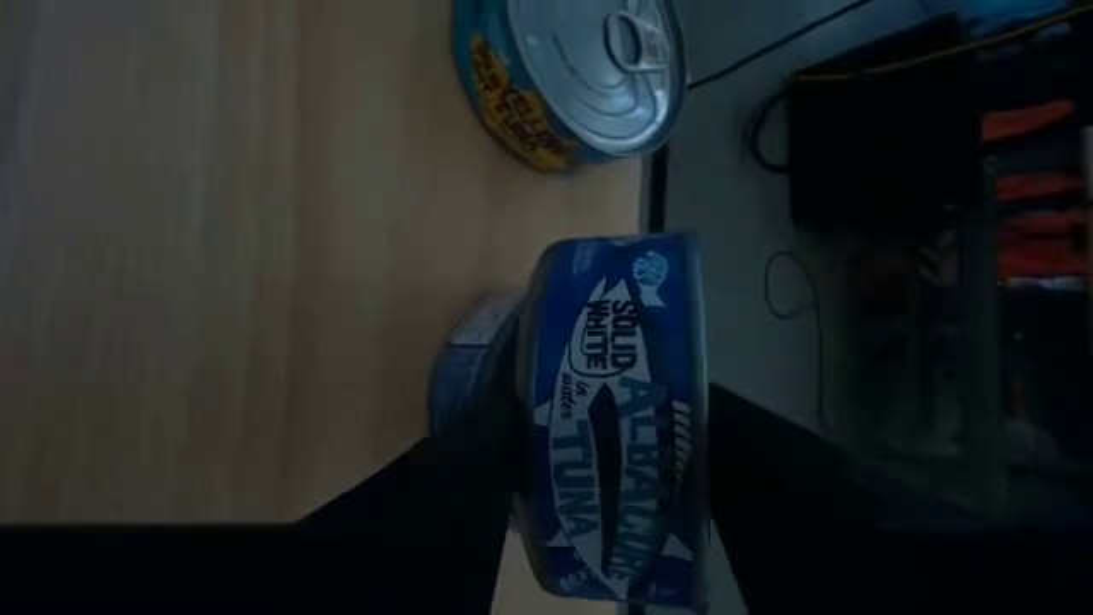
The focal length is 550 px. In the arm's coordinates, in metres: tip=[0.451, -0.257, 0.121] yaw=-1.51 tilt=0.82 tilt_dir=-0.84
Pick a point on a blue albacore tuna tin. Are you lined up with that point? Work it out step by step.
Blue albacore tuna tin: pixel (612, 518)
Where the gripper would land if lowered vertically: (408, 391)
Gap right in the image ~ -0.012 m (as if seen from straight overhead; perspective puts the point's pixel right of the landing spot)
Gap up in the image ~ -0.017 m
Image right, in the arm's axes = (cos(yaw), sin(yaw)) = (cos(-1.51), sin(-1.51)) = (0.061, -0.998)
Image up, in the arm's axes = (-sin(yaw), cos(yaw)) = (0.998, 0.061)
Move = gap right * image right + gap up * image up = -0.012 * (0.061, -0.998) + (-0.017) * (0.998, 0.061) = (-0.018, 0.011) m
Goal = tip + move = (0.451, -0.257) + (-0.018, 0.011) = (0.433, -0.246) m
Length of the move = sqrt((-0.018)**2 + 0.011**2) = 0.021 m
Lined up (within 0.02 m)? 0.021 >= 0.02, so no
